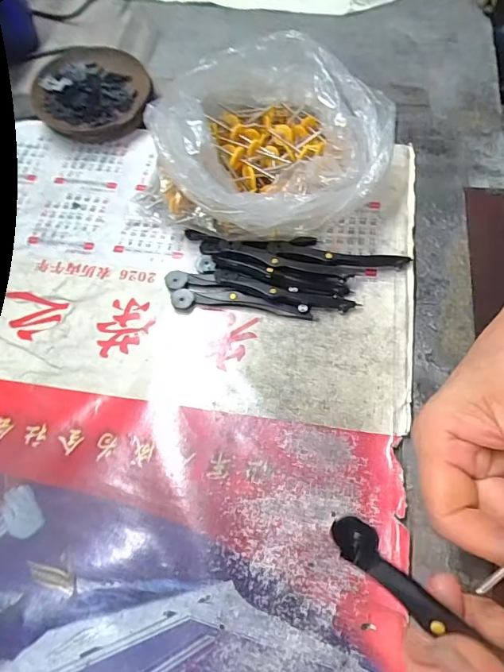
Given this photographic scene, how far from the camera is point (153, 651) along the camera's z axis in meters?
0.26

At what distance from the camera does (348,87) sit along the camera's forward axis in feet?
1.19

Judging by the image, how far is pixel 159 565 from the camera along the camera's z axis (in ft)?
0.93

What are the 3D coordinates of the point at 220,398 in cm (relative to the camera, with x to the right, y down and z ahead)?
(-2.3, 4.6, 32.8)

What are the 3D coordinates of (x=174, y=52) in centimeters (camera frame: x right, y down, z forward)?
(-8.7, -32.1, 50.2)

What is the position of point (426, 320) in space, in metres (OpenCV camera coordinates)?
(0.135, -0.012, 0.343)

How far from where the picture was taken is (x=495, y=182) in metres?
0.39

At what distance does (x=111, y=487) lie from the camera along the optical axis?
0.30 metres

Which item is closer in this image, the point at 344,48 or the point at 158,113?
the point at 158,113

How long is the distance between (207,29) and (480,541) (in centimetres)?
56.6

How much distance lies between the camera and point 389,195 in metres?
0.39

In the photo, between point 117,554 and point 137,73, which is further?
point 137,73

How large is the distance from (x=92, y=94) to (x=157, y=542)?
420mm

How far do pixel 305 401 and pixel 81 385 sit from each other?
17.0cm

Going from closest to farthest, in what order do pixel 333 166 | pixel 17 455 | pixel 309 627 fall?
pixel 309 627 → pixel 17 455 → pixel 333 166

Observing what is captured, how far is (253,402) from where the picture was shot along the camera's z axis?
0.33 metres

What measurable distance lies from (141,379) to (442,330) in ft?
0.76

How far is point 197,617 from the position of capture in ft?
0.88

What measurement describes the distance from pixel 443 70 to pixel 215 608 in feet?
1.72

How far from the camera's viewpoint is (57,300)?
372mm

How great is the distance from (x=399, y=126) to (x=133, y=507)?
40.8 centimetres

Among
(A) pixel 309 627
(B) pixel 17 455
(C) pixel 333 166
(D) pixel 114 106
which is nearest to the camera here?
(A) pixel 309 627
